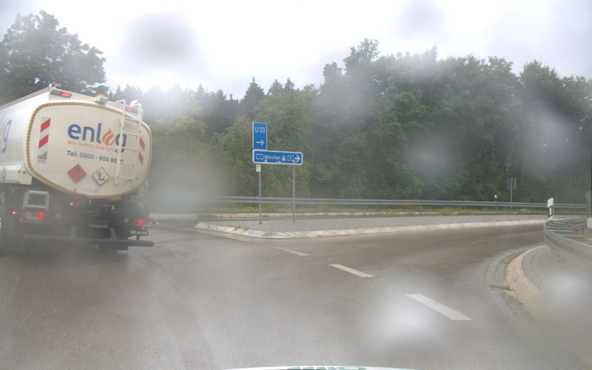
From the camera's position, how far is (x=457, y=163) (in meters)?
39.3

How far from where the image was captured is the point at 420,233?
58.9 ft

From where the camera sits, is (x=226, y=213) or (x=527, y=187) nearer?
(x=226, y=213)

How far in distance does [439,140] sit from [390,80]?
19.9ft

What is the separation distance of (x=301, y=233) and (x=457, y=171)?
24.8 metres

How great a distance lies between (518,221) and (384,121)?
580 inches

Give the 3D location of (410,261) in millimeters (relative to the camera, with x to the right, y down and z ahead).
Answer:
(2428, 1657, 10977)

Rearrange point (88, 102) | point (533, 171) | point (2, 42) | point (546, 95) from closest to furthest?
point (2, 42), point (88, 102), point (546, 95), point (533, 171)

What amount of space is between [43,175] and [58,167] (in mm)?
275

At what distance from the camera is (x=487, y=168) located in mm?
42153

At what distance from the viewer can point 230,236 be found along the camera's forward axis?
57.0 feet

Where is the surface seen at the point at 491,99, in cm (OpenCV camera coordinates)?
(1540, -632, 4013)

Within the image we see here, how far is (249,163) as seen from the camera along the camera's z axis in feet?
57.8

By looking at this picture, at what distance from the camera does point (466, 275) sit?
9192mm

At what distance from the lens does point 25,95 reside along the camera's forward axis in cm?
858

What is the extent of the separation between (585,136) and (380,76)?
67.4 feet

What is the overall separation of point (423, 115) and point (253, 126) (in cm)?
2413

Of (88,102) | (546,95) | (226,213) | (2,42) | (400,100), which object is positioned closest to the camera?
(2,42)

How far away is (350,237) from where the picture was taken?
16.0 metres

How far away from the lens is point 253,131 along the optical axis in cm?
1736

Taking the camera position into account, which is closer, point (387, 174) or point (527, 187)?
point (387, 174)

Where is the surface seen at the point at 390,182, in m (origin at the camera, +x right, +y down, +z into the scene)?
(7.47, 0.08, 41.50)

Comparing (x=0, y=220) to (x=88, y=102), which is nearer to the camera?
(x=0, y=220)
